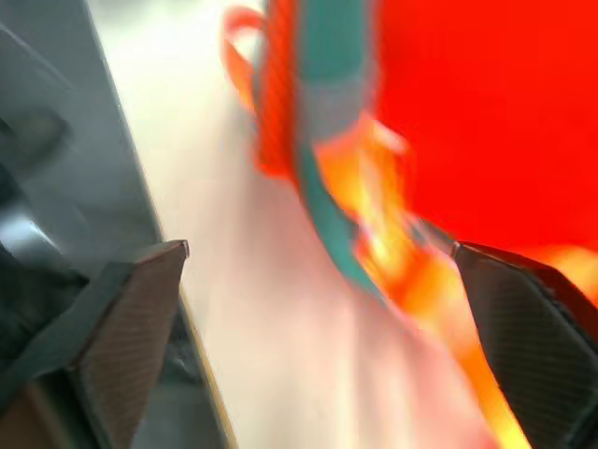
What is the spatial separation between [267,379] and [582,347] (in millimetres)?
155

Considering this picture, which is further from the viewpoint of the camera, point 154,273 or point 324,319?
point 324,319

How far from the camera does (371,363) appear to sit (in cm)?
18.7

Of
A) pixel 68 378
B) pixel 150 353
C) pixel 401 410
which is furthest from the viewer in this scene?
pixel 401 410

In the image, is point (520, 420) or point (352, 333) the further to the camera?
point (352, 333)

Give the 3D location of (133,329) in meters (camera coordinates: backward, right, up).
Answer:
(-0.068, -0.030, -0.020)

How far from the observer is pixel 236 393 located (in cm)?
18.5

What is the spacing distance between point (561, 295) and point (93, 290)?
8.4cm

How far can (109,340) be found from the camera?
0.198 ft

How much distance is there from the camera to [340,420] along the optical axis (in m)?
0.175

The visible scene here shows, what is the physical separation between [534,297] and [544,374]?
1.3 cm

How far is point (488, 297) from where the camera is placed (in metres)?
0.084

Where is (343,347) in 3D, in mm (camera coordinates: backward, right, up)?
(-193, 26, -65)

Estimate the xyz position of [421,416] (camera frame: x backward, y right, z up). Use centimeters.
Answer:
(-17.1, 6.0, -9.0)

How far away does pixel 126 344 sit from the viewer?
0.215 ft

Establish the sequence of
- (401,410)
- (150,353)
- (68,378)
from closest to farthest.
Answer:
(68,378), (150,353), (401,410)

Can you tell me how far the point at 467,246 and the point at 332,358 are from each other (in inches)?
4.62

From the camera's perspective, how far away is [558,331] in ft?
0.200

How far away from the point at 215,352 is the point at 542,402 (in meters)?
0.161

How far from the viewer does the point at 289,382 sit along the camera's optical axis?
186mm

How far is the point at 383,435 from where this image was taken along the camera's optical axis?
0.169m

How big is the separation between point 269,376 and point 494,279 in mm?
138

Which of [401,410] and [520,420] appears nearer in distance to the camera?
[520,420]
